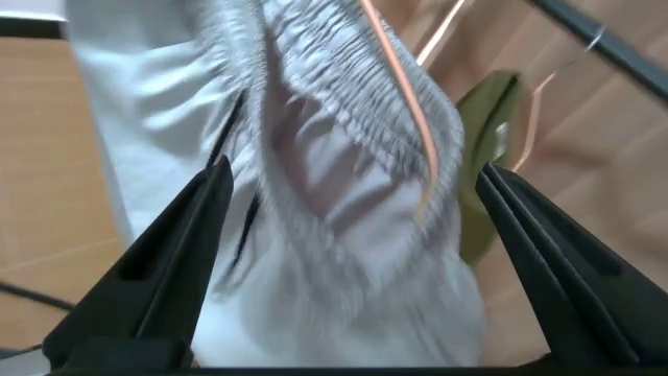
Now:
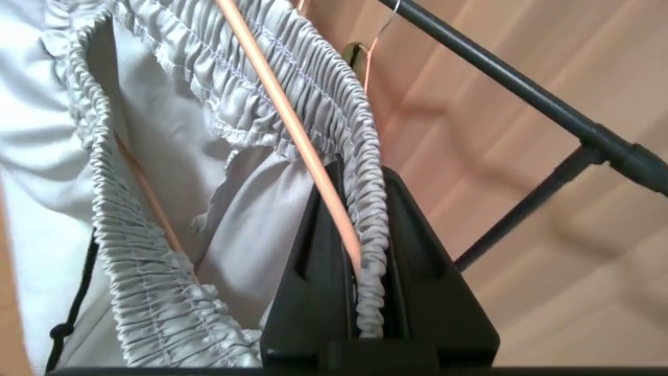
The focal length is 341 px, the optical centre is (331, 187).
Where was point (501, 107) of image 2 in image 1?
out of view
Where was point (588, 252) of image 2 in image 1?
out of view
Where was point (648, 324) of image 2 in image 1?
out of view
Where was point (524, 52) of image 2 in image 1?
out of view
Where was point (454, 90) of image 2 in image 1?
[624, 140]
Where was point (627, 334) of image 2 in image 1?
out of view
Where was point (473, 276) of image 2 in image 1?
hidden
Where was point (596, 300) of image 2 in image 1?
out of view
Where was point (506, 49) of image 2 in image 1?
out of view
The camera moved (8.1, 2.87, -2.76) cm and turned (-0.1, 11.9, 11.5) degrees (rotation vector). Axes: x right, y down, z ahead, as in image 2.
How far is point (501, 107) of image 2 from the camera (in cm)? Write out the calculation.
In image 1: out of view, so can't triangulate
Estimated depth ≈ 57.1 cm
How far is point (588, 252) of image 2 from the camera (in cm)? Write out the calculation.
In image 1: out of view, so can't triangulate
Estimated depth ≈ 60.8 cm
